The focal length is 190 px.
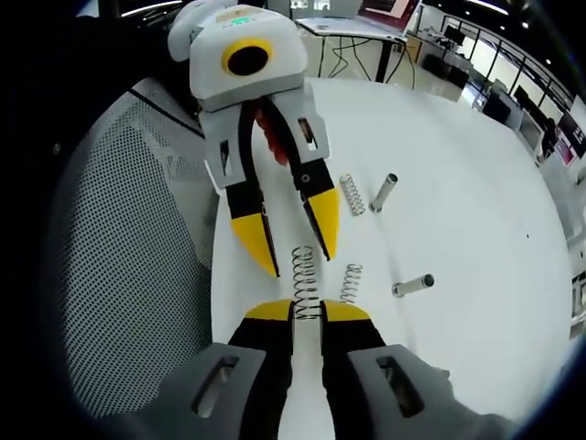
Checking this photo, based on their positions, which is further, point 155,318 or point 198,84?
point 155,318

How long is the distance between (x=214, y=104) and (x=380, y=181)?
220mm

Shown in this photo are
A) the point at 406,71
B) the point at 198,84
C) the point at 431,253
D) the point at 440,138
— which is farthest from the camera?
the point at 406,71

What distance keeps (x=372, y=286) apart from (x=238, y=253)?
14.5cm

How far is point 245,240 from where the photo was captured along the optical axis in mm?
127

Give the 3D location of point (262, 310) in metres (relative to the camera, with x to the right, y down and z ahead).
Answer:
(-0.020, 0.049, 0.093)

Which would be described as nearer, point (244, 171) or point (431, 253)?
point (244, 171)

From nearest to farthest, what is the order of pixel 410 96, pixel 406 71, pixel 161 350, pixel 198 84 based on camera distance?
pixel 198 84 < pixel 161 350 < pixel 410 96 < pixel 406 71

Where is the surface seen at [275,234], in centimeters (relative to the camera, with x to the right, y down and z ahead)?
(-2.8, 1.9, 21.1)

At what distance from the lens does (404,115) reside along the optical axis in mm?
340

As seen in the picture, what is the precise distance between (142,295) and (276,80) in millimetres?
208

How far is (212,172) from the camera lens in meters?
0.123

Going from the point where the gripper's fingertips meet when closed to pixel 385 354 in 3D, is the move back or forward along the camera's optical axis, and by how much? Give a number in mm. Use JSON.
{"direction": "back", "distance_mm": 74}

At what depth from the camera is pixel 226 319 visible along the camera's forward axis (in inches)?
6.50

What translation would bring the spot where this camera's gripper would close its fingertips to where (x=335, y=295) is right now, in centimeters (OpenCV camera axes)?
(3.0, 1.5, 5.2)

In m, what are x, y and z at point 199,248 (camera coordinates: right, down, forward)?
(-0.125, 0.039, 0.215)

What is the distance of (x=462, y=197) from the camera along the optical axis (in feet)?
0.776

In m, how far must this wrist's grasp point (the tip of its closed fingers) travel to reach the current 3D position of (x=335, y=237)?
0.052

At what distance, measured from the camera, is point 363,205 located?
222 mm

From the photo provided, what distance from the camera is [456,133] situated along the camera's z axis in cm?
32.9

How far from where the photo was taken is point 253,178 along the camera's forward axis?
129mm

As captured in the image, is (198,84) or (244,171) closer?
(198,84)

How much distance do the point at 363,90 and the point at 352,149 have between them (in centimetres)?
25.0

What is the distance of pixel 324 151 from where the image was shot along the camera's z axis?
0.128 metres

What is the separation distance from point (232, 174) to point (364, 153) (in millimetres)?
216

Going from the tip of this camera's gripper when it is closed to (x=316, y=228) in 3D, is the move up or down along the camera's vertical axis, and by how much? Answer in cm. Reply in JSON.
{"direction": "up", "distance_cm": 5.4}

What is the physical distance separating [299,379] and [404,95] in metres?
0.613
